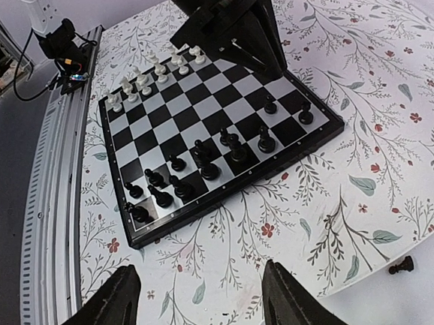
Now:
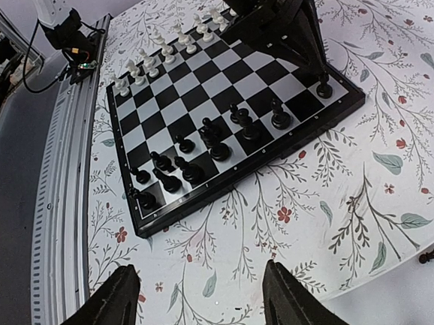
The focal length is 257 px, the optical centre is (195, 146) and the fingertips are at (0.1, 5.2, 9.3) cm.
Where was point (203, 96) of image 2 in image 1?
[195, 117]
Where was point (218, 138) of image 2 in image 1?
[209, 159]
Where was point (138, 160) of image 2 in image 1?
[131, 176]
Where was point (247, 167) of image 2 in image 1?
[234, 187]
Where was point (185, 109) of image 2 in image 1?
[177, 129]
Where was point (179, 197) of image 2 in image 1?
[170, 211]
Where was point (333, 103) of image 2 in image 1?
[315, 130]
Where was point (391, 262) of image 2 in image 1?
[364, 273]
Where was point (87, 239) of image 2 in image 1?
[79, 249]
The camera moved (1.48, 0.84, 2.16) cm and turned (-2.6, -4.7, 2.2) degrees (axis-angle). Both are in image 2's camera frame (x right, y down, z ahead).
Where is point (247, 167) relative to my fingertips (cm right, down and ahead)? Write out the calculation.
Match in image 1: (234, 187)
Lens distortion: small
With the camera's turn undone = (234, 187) rotated by (2.6, 4.7, -2.2) degrees = (257, 174)
Shift in x = 257 - 247 = 10 px
Pixels from centre = 257 - 195 = 62 px
Depth = (focal length × move right - pixels from centre × move ahead) / shift = (257 × 1.48 - 62 × 2.16) / 10 = (380.36 - 133.92) / 10 = 246.44 / 10 = 24.6 cm
Right of the camera ≈ 5.1 cm
Down from the camera ≈ 2.1 cm
From the fingertips = (right, down, depth) - fingertips = (5.1, 2.1, 24.6) - (0.1, 5.2, 9.3) = (5.0, -3.1, 15.3) cm
Between the fingers? no
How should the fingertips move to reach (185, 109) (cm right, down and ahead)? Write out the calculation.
Match in image 1: (177, 129)
Lens distortion: small
With the camera's turn undone = (177, 129) rotated by (2.6, 4.7, -2.2) degrees = (197, 118)
Shift in x = 197 - 185 = 12 px
Pixels from centre = 197 - 195 = 2 px
Depth = (focal length × move right - pixels from centre × move ahead) / shift = (257 × 1.48 - 2 × 2.16) / 12 = (380.36 - 4.32) / 12 = 376.04 / 12 = 31.3 cm
Right of the camera = (x - centre x) × depth / focal length = (185 - 195) × 31.3 / 257 = -1.2 cm
Down from the camera = (y - centre y) × depth / focal length = (109 - 146) × 31.3 / 257 = -4.5 cm
From the fingertips = (right, down, depth) - fingertips = (-1.2, -4.5, 31.3) - (0.1, 5.2, 9.3) = (-1.3, -9.7, 22.0) cm
Between the fingers? no
